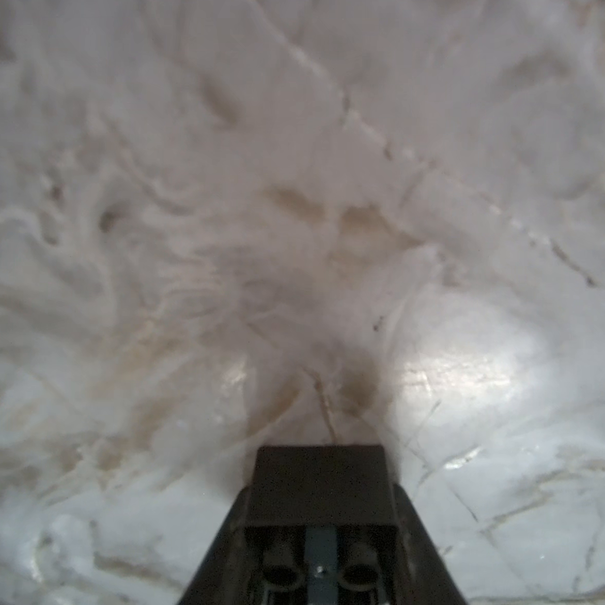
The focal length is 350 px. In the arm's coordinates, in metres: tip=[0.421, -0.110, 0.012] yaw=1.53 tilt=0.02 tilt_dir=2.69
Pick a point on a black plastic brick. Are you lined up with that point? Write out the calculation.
Black plastic brick: pixel (318, 482)
Where the gripper would land: (323, 499)
Offset right in the picture ≈ -0.002 m
Offset up in the picture ≈ 0.019 m
Picture right, in the arm's axes = (cos(yaw), sin(yaw)) = (cos(1.53), sin(1.53)) = (0.041, 0.999)
Picture up, in the arm's axes = (-sin(yaw), cos(yaw)) = (-0.999, 0.041)
Move = offset right × picture right + offset up × picture up = -0.002 × (0.041, 0.999) + 0.019 × (-0.999, 0.041) = (-0.019, -0.001) m
Target = tip + move = (0.421, -0.110) + (-0.019, -0.001) = (0.402, -0.111) m
Distance to move = √((-0.019)² + (-0.001)²) = 0.019 m
Lined up (within 0.02 m)? 0.019 < 0.02, so yes
